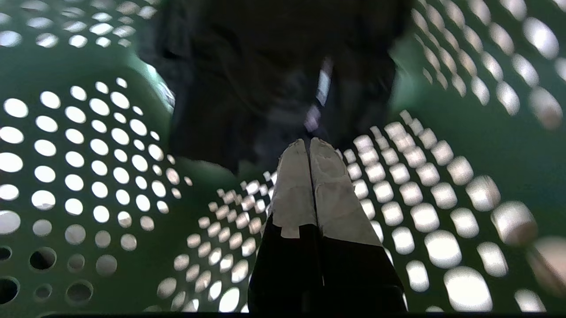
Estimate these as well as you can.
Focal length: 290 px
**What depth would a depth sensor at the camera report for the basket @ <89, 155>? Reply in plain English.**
Along the camera's viewing axis, the basket @ <89, 155> is 286 mm out.

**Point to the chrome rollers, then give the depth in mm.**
I can't find the chrome rollers in this picture.

